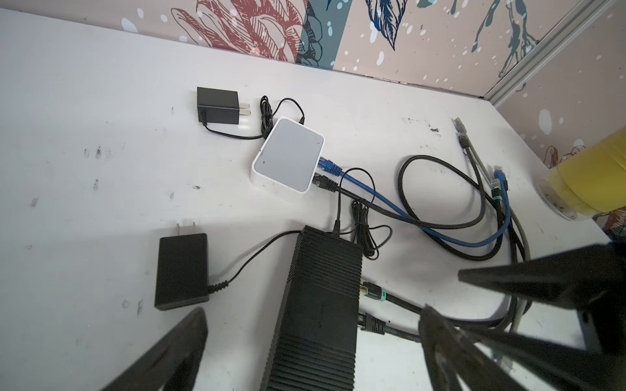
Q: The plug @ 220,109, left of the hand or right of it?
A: Looks like left.
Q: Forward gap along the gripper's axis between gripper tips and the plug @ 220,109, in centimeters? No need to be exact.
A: Looks like 22 centimeters.
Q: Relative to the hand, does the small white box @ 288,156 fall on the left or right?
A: I'm going with left.
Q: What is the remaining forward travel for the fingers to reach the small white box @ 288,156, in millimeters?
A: Looks like 195 millimeters.
